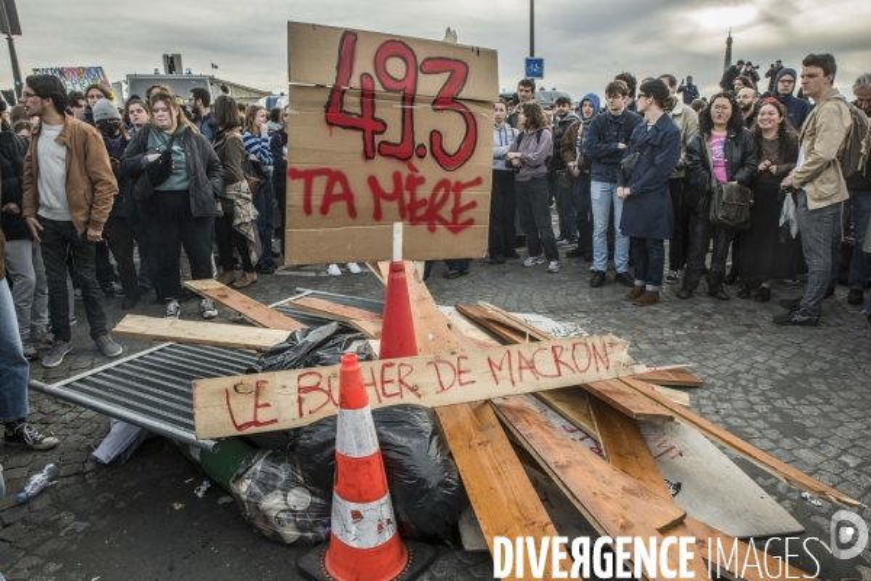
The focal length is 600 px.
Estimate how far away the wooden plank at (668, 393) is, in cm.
348.6
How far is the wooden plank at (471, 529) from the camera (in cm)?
246.1
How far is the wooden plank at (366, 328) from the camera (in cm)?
389.3
